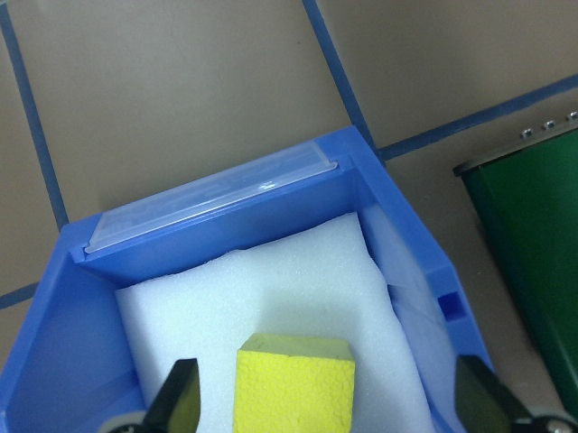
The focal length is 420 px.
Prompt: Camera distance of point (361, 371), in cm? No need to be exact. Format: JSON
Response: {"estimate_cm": 25}

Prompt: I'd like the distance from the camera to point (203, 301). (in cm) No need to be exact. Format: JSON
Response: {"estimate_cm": 26}

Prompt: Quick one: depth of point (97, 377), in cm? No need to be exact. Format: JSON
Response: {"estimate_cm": 22}

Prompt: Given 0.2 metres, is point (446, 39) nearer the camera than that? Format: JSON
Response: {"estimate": false}

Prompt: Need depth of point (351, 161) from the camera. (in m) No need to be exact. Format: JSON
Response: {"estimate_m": 0.22}

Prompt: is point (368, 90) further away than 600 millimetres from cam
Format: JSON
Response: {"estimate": false}

